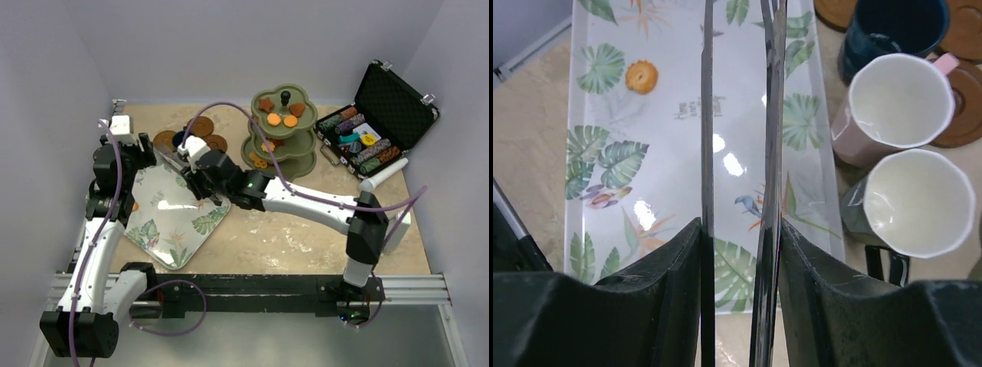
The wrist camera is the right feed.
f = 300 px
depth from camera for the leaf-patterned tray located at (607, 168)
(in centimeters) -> 35.9 centimeters
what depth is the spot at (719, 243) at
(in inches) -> 13.2 inches
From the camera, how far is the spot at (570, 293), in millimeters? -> 37 millimeters
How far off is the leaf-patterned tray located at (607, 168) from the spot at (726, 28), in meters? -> 0.229 meters
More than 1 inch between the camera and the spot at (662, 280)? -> yes
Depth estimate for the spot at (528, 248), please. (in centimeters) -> 35.2 centimeters
